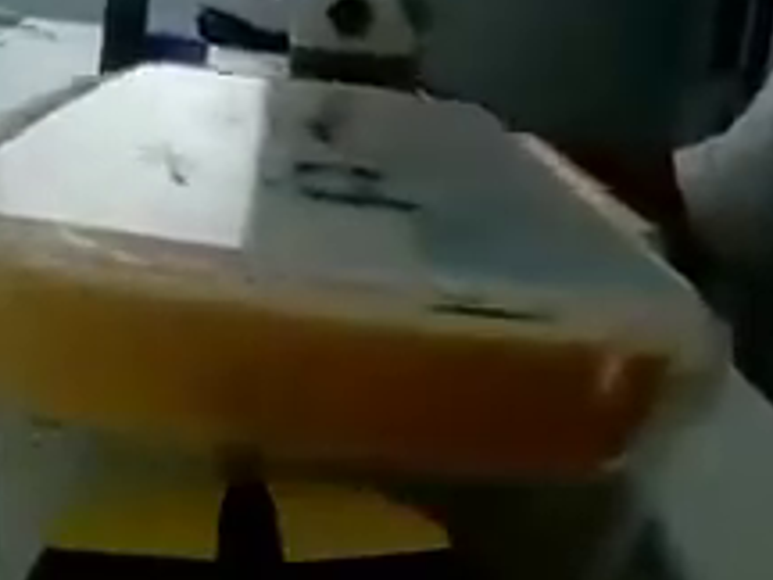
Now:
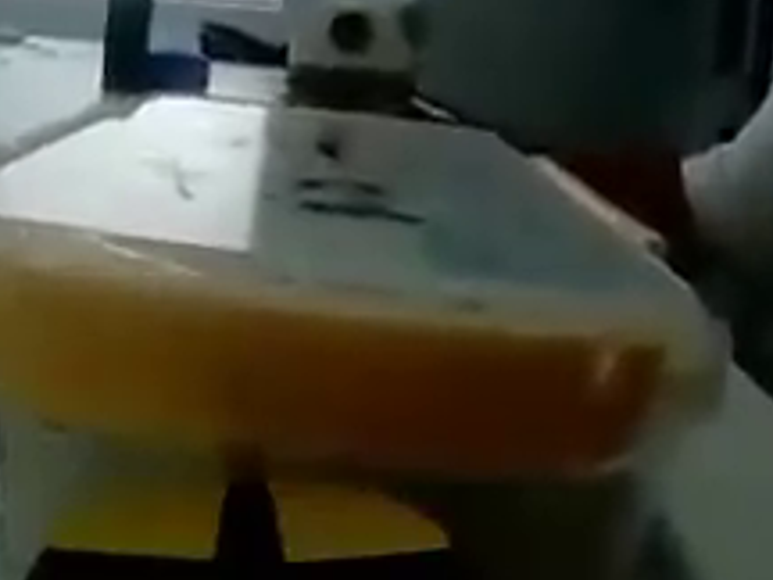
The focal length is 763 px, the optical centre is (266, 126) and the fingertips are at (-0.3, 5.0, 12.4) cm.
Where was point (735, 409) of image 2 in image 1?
[730, 409]
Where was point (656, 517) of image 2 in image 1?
[650, 517]
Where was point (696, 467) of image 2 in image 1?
[690, 467]
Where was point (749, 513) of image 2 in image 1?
[742, 513]
